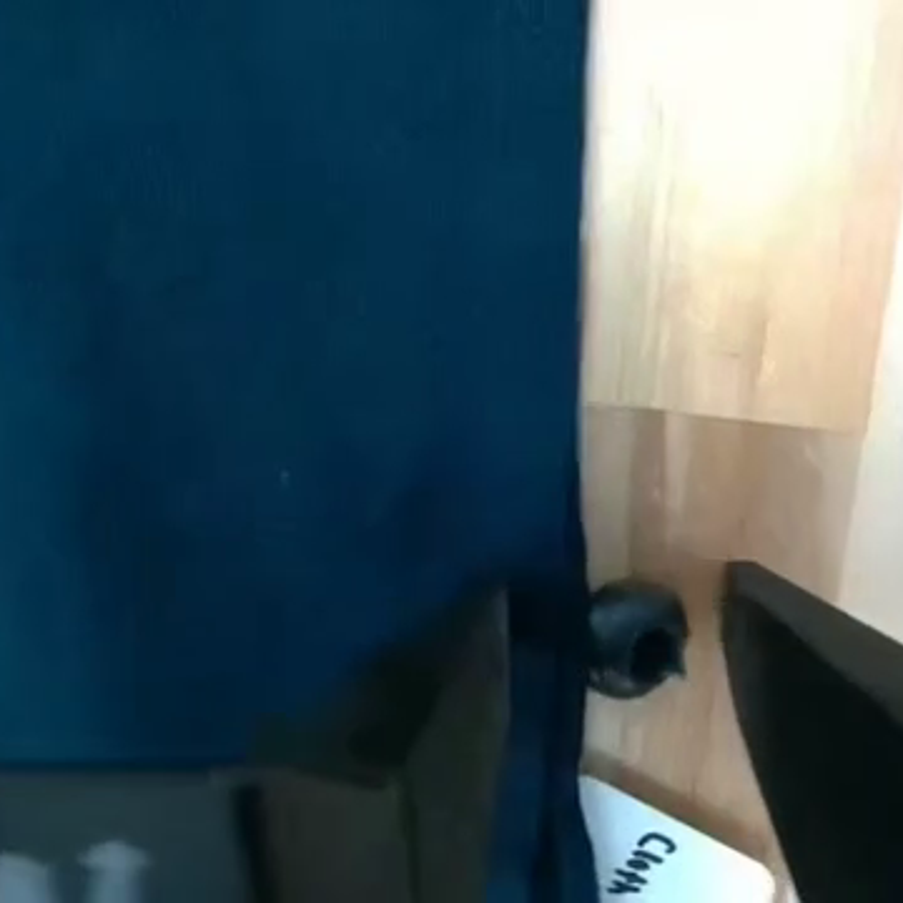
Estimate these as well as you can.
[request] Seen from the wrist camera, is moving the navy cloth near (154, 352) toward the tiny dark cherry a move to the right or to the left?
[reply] right
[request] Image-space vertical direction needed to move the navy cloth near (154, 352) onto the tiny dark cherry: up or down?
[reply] down
